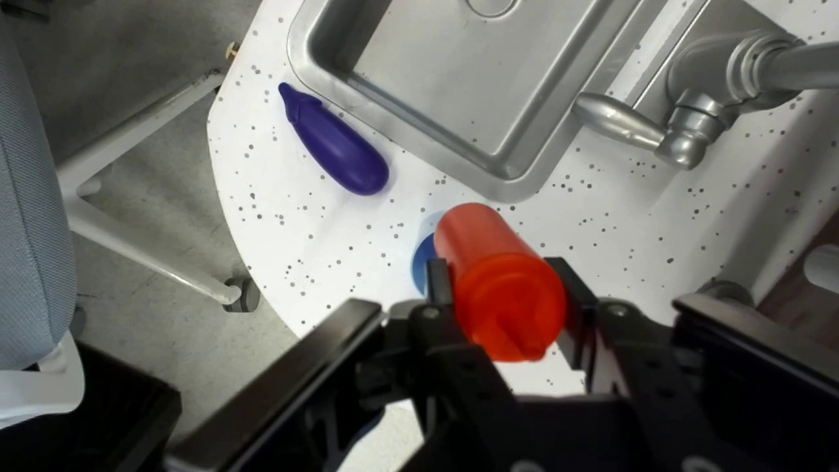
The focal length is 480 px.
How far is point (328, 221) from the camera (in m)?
0.319
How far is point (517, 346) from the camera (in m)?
0.142
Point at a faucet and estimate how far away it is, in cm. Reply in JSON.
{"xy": [714, 85], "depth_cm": 24.2}
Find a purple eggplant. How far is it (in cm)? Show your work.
Pixel: (341, 147)
Edge pixels: (282, 100), (382, 188)
Span in pixels = √((382 - 282)² + (188 - 100)²) = 133 px
Actual span ≈ 7.9 cm
Distance from the camera = focal length · actual span / span in pixels = 480 · 7.9 / 133 = 28.5 cm
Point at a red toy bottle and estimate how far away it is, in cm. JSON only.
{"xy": [501, 288], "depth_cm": 14.0}
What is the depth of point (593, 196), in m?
0.314
